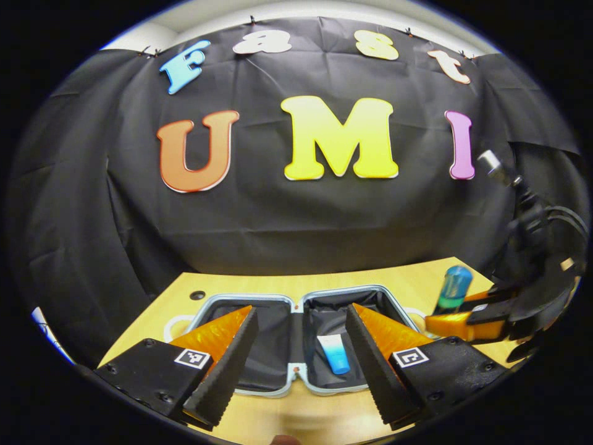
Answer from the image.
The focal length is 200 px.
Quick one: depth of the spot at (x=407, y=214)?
56.1 centimetres
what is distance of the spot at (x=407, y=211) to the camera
55.7 centimetres
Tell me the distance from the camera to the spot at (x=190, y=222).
58.0 centimetres
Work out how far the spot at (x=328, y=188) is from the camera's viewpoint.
54.8 centimetres
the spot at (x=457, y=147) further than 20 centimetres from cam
yes
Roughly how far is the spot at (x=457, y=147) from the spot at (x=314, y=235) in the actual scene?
64.2 centimetres
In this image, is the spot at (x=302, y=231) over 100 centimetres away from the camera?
no
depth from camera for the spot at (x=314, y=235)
58.9 centimetres
